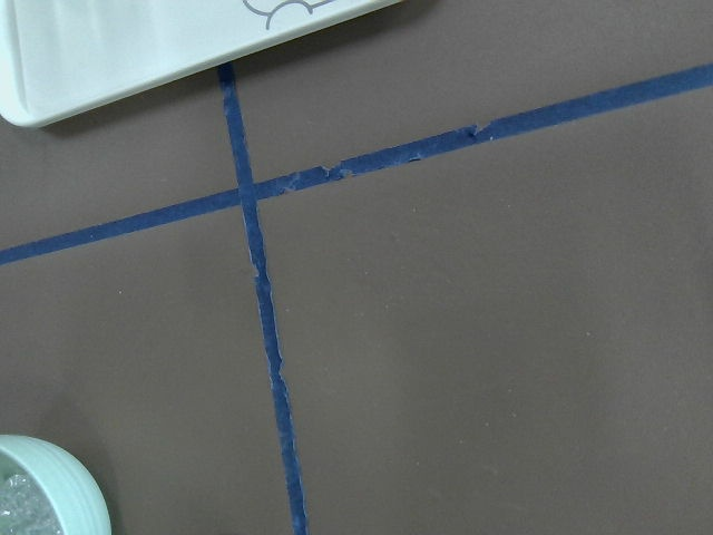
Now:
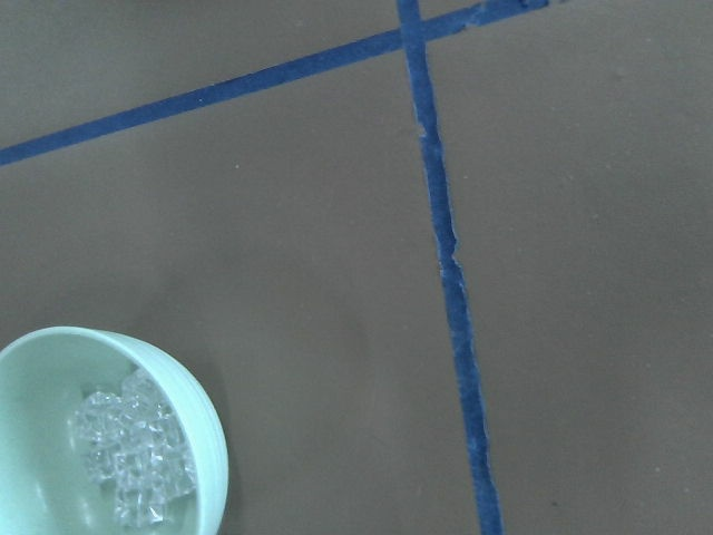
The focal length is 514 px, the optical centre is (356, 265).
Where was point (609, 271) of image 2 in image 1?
[390, 389]
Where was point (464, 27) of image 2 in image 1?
[284, 191]
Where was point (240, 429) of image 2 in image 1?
[126, 506]
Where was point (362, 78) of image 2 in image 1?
[211, 226]
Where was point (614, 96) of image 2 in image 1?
[390, 253]
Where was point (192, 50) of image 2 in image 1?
[84, 195]
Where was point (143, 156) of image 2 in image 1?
[48, 279]
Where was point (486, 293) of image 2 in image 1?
[303, 403]
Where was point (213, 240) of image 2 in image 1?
[103, 350]
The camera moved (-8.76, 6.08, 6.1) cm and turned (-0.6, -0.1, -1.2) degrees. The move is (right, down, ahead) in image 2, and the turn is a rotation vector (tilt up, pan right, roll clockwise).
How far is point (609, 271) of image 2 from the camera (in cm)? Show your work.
Match in image 1: (390, 389)
Lens distortion: small
Without the rotation = (390, 389) rotated by (0.6, 0.1, 1.2) degrees = (388, 384)
Disparity in x = 388 - 609 = -221 px
Pixels from centre = 388 - 356 = 32 px
Depth = (focal length * move right - pixels from centre * move ahead) / disparity = (514 * (-8.76) - 32 * 6.1) / (-221) = (-4502.64 - 195.2) / (-221) = -4697.84 / (-221) = 21.3 cm
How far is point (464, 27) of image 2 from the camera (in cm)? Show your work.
Match in image 1: (284, 191)
Lens distortion: small
Without the rotation = (284, 191) rotated by (0.6, 0.1, 1.2) degrees = (286, 184)
Disparity in x = 286 - 464 = -178 px
Pixels from centre = 286 - 356 = -70 px
Depth = (focal length * move right - pixels from centre * move ahead) / disparity = (514 * (-8.76) - (-70) * 6.1) / (-178) = (-4502.64 - (-427)) / (-178) = -4075.64 / (-178) = 22.9 cm
